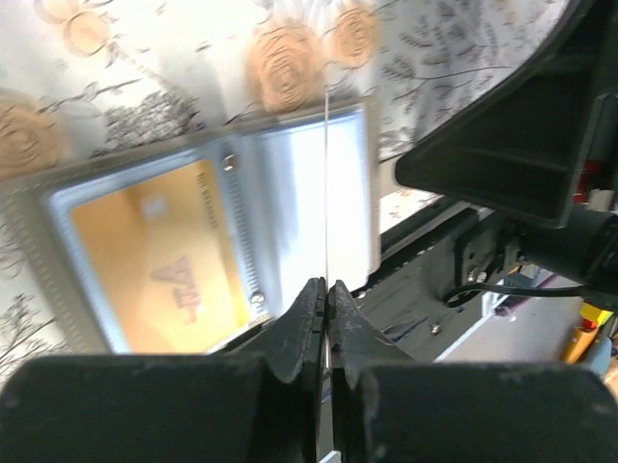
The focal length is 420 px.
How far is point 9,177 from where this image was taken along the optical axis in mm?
139

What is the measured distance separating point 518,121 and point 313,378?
0.490ft

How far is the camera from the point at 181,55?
0.16 m

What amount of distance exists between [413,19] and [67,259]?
197 mm

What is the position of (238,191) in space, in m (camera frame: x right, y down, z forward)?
(-0.032, -0.018, 0.189)

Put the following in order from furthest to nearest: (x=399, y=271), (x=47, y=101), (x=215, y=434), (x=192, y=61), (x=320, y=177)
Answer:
(x=399, y=271)
(x=320, y=177)
(x=192, y=61)
(x=47, y=101)
(x=215, y=434)

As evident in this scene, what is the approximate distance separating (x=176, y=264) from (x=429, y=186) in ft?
0.40

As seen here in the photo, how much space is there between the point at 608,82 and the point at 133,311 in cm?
20.3

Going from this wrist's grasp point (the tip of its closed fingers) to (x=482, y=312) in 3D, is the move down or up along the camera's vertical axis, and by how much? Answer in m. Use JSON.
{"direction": "down", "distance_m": 0.055}

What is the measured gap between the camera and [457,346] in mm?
373

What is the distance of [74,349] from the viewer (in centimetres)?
17.1

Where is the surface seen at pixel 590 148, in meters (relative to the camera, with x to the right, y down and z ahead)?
(0.114, -0.034, 0.161)

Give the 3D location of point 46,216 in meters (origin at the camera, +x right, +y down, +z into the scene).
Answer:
(-0.091, -0.005, 0.149)

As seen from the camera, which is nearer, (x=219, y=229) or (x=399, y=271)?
(x=219, y=229)

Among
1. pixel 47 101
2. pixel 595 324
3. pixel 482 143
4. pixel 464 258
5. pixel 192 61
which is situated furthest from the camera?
pixel 595 324

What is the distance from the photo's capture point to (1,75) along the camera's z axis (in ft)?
0.42

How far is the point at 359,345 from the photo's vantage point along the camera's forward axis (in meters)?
0.09

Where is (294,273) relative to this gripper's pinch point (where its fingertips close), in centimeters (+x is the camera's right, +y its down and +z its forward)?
(-1.4, 0.2, 7.6)

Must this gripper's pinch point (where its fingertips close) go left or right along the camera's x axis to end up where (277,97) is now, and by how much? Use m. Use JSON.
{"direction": "left", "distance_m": 0.020}

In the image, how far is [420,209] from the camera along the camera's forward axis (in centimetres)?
27.9

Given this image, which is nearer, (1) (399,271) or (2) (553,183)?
(2) (553,183)

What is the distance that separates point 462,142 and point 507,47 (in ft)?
0.44

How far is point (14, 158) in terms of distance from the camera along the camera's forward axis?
0.453ft

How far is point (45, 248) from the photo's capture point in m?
0.15

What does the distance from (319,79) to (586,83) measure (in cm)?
11.0

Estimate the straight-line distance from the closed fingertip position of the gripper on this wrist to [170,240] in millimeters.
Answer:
73

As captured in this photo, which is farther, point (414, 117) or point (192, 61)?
point (414, 117)
